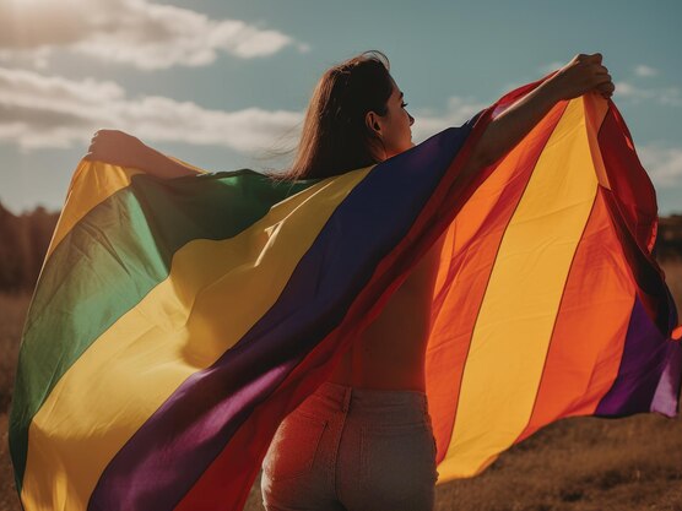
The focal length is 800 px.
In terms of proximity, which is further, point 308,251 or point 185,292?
point 185,292

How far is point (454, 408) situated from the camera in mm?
4092

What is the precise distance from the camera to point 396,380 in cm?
245

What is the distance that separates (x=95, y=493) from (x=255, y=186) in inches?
52.5

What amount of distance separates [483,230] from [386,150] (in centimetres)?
108

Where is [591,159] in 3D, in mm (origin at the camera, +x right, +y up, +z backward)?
(1108, 423, -3526)

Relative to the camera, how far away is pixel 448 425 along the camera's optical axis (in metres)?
4.10

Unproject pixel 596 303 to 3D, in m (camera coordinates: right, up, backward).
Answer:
(1.28, -0.24, -4.00)

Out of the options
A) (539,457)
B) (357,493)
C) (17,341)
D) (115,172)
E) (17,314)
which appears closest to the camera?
(357,493)

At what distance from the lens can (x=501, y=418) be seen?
4.24 metres

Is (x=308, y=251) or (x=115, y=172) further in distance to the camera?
(x=115, y=172)

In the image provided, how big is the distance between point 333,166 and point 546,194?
1.35 metres

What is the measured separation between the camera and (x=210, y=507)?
8.31 feet

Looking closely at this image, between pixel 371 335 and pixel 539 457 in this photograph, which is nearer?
pixel 371 335

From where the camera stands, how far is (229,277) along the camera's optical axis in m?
2.88

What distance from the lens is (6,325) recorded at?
11100mm

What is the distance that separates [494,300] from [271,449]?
1.83 meters

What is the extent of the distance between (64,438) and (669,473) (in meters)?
4.86

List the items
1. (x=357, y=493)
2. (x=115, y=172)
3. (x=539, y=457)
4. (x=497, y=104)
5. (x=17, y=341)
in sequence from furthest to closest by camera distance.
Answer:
(x=17, y=341) > (x=539, y=457) > (x=115, y=172) > (x=497, y=104) > (x=357, y=493)

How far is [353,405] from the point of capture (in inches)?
95.0

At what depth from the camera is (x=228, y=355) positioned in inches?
105

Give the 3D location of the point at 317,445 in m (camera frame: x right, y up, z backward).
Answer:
(-0.07, -0.57, -2.40)

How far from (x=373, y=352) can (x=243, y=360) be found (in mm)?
427
